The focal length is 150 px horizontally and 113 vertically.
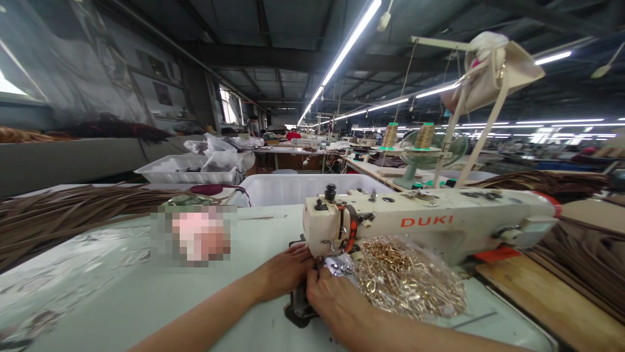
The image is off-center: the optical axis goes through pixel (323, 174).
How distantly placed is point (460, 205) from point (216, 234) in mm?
496

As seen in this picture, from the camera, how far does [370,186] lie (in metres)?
1.166

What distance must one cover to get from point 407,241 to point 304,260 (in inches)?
10.54

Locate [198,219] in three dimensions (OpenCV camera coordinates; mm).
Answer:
(-247, 117, 299)

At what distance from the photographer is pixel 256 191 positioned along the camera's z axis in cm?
114.5

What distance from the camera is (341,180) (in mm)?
1341

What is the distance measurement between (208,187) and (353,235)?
2.780 feet

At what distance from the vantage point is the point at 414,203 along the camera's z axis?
268 millimetres

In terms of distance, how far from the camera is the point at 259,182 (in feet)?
3.729

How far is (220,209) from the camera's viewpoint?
329 mm

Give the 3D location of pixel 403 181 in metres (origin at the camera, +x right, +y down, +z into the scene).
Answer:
(0.560, 0.059, 1.055)

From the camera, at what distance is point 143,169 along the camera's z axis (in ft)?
4.050

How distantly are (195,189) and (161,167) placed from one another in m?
1.084

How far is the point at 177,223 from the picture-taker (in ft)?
0.885

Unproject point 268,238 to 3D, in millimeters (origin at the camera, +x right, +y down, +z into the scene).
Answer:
(-147, 226, 402)

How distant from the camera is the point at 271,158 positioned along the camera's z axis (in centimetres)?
265.9
